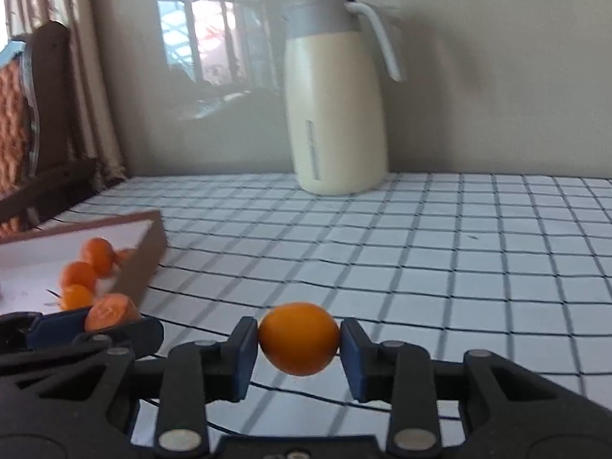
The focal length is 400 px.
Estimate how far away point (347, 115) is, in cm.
48.9
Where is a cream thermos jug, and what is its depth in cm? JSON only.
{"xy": [336, 128], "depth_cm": 49.3}
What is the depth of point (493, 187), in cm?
48.6
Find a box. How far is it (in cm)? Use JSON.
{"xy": [28, 264], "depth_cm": 43.9}
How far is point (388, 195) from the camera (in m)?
0.509
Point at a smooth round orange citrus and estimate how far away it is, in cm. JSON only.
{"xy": [75, 273], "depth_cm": 33.8}
